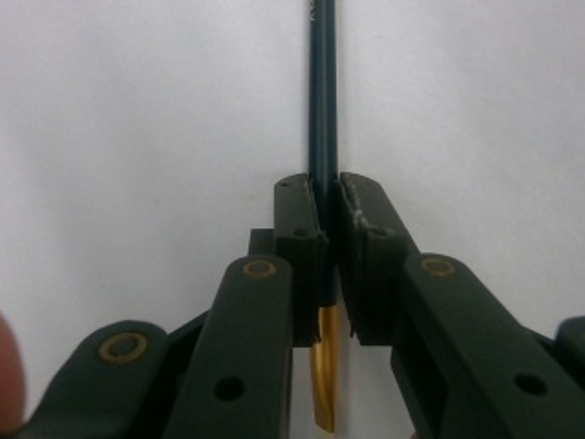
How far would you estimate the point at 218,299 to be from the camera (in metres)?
0.065

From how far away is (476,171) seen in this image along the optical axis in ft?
0.349

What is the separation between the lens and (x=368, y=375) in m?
0.111

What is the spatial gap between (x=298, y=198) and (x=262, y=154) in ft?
0.088

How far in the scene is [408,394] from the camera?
2.89 inches

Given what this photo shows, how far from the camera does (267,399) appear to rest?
0.048 metres

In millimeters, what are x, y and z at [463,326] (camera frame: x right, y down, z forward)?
(25, 16, 58)

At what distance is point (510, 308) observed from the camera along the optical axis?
10.9cm

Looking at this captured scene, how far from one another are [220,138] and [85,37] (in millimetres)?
45

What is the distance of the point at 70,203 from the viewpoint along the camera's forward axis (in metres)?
0.110

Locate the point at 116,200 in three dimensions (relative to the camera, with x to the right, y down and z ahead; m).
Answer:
(-0.048, -0.005, 0.109)

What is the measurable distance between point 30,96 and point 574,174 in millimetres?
149

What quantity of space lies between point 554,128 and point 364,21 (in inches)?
2.29

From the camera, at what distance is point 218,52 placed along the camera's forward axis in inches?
4.15

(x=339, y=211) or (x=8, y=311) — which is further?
(x=8, y=311)
